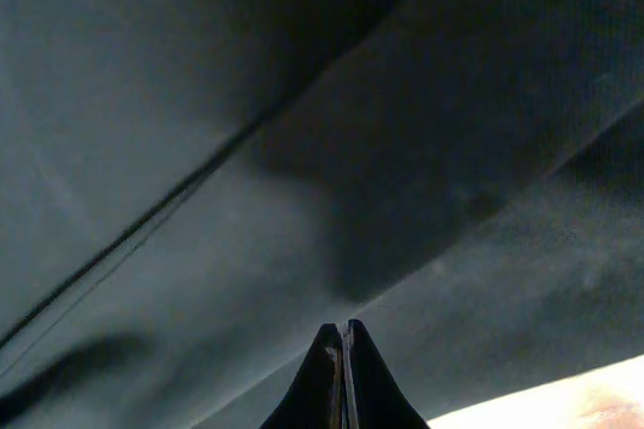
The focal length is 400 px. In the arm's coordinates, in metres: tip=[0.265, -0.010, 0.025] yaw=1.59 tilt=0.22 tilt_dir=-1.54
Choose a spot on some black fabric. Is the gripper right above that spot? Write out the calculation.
Black fabric: at (369, 216)
Spot straight below the gripper: (361, 278)
Offset right in the image ≈ 0.001 m
Offset up in the image ≈ 0.022 m
Image right, in the arm's axes = (cos(yaw), sin(yaw)) = (cos(1.59), sin(1.59)) = (-0.019, 1.000)
Image up, in the arm's axes = (-sin(yaw), cos(yaw)) = (-1.000, -0.019)
Move = offset right × image right + offset up × image up = 0.001 × (-0.019, 1.000) + 0.022 × (-1.000, -0.019) = (-0.022, 0.001) m
Target = tip + move = (0.265, -0.010) + (-0.022, 0.001) = (0.243, -0.009) m
Length of the move = √((-0.022)² + 0.001²) = 0.022 m
Lined up (within 0.02 m)? 0.022 ≥ 0.02, so no
